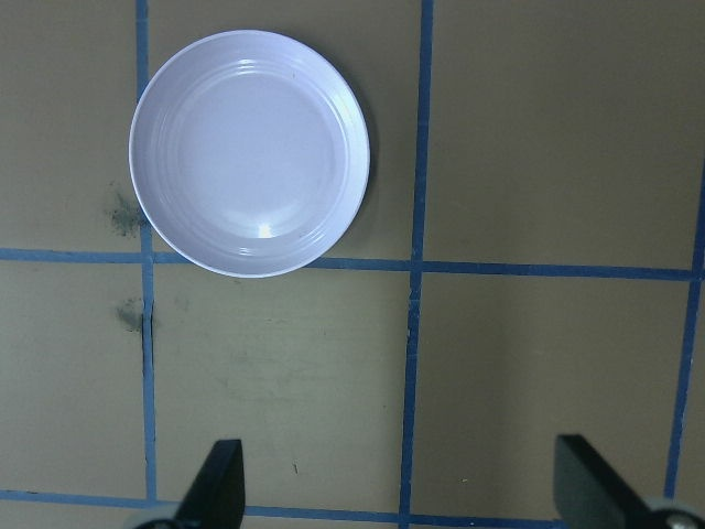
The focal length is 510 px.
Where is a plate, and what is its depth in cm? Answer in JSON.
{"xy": [250, 143], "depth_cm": 43.5}
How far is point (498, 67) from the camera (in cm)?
42.1
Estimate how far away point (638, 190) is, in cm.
42.8
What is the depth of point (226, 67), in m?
0.421
